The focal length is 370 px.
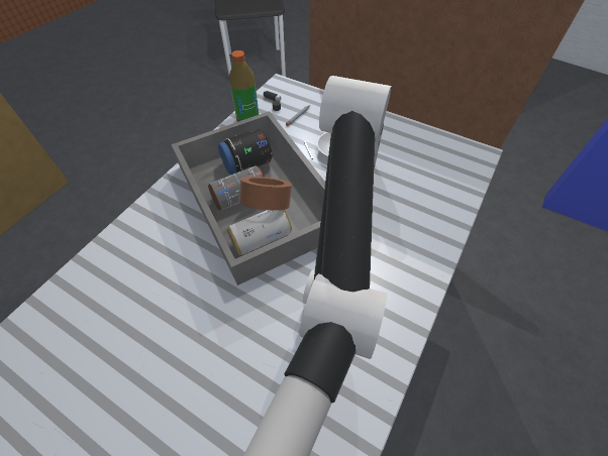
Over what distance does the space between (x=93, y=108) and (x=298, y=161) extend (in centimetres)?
225.7

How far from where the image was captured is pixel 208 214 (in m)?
0.75

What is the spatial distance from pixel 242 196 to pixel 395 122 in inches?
20.82

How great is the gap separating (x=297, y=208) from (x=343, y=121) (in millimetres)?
483

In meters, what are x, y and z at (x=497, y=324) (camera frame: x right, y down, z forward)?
(0.836, 0.417, 1.601)

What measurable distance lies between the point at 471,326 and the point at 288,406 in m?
1.54

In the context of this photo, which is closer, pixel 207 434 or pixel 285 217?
pixel 207 434

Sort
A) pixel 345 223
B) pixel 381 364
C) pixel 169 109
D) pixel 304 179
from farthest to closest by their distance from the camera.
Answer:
pixel 169 109 → pixel 304 179 → pixel 381 364 → pixel 345 223

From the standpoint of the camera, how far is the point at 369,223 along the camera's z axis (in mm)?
346

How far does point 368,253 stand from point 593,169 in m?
1.88

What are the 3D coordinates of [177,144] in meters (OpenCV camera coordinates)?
(-0.302, -0.199, 0.871)

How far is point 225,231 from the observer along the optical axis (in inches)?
32.00

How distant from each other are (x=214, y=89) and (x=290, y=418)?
2674mm

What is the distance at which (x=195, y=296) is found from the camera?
2.383 feet

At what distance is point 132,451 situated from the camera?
1.884 ft

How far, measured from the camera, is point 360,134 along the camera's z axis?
0.36m

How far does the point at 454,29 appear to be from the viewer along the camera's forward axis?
3.389 feet

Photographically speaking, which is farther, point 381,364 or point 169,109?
point 169,109

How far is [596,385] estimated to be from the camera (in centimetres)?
145.6

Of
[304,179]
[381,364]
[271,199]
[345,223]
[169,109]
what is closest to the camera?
[345,223]

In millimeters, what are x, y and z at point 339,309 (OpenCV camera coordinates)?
(30, 68, 307)

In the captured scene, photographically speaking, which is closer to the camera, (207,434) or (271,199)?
(207,434)

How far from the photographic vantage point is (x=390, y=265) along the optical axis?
0.77m
